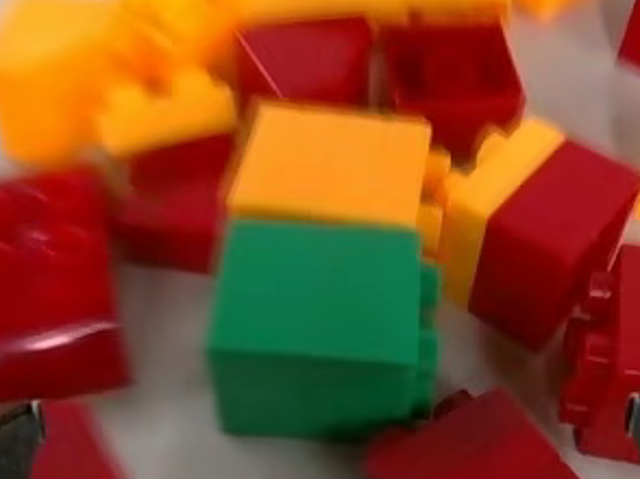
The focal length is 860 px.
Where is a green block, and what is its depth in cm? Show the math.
Location: (323, 338)
Opposite edges: (212, 325), (434, 335)
Span in pixels = √((434 - 212)² + (335 - 325)²) = 222 px
True span ≈ 3.9 cm
Distance from the camera = focal length · true span / span in pixels = 860 · 3.9 / 222 = 15.1 cm
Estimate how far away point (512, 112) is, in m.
0.185
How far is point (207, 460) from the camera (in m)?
0.161
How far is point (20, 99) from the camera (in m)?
0.184
